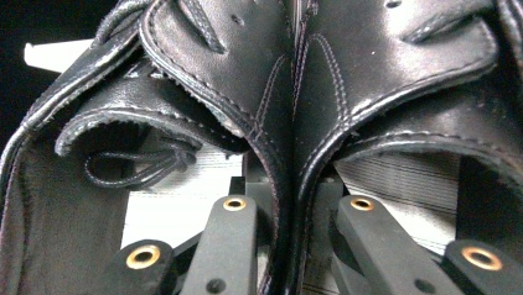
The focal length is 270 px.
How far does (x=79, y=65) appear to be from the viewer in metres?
0.09

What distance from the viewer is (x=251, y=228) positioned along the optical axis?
0.222 feet

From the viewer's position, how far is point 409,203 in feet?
0.46

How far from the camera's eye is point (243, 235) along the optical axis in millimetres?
65

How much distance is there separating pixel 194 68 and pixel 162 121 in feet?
0.06

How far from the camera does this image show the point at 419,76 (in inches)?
2.44

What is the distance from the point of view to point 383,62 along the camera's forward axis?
7.0cm

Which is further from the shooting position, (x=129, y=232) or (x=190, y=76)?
(x=129, y=232)

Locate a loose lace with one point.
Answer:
(133,166)

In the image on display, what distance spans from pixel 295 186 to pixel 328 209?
0.01 metres

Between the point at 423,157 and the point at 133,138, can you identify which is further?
the point at 133,138

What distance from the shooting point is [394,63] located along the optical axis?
6.8cm

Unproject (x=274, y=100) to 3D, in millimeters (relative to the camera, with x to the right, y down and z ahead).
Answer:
(4, -16, 91)

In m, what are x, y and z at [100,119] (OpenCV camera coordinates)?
(-0.045, -0.008, 0.075)

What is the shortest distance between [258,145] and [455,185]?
11.4cm

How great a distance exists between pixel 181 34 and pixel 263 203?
0.06 metres

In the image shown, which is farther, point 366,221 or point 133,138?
point 133,138

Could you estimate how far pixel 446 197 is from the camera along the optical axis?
134 mm
